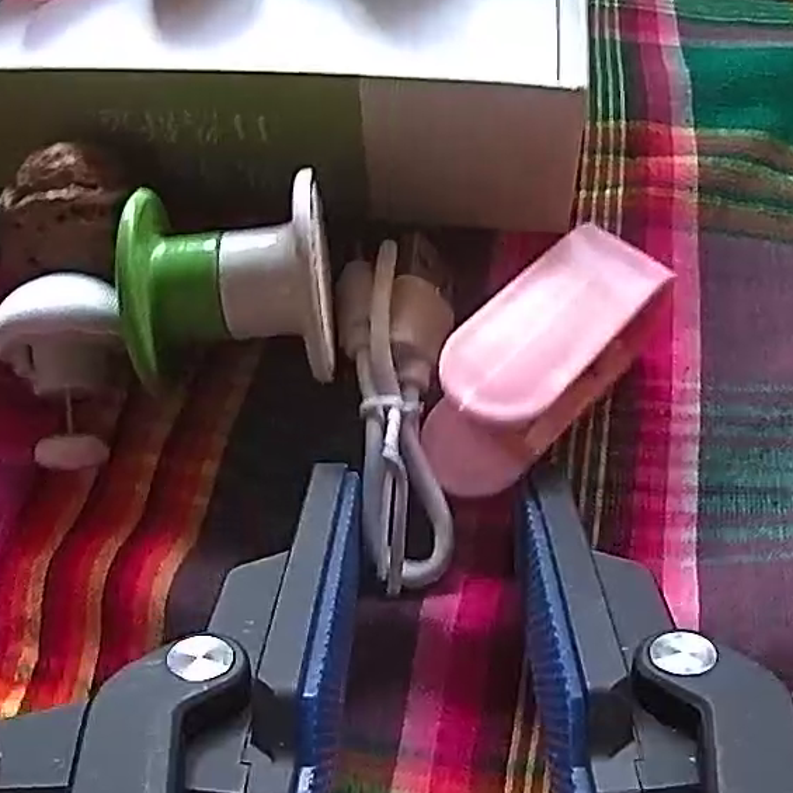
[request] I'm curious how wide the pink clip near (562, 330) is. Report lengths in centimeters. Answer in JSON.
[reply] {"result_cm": 2.1}
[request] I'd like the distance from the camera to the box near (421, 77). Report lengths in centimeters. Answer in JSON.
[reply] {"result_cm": 13.8}
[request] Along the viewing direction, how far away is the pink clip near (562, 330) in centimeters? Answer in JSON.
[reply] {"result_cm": 12.3}
